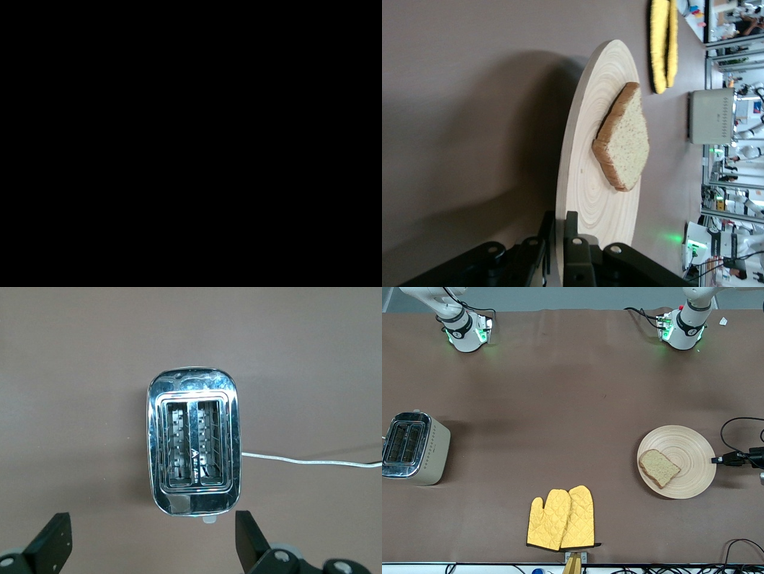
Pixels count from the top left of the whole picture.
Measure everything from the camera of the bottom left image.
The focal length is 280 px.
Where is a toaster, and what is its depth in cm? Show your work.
Location: (194, 441)
Edges: (189, 368), (197, 516)
Size in pixels = √((197 - 189)² + (516 - 368)²) = 148 px
Real size ≈ 24.4 cm
Depth = focal length · real size / size in pixels = 280 · 24.4 / 148 = 46.2 cm
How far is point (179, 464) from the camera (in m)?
0.484
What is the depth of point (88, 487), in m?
0.640
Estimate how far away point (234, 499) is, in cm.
46.3
